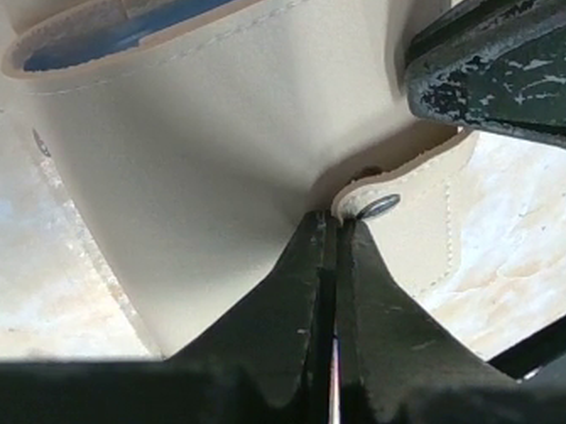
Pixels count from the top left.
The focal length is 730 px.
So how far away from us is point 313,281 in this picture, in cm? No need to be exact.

11 cm

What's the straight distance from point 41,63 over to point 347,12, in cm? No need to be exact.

5 cm

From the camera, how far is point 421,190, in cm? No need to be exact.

15 cm

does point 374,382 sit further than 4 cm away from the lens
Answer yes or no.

Yes

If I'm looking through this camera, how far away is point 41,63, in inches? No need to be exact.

4 in

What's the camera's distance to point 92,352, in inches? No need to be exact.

7 in

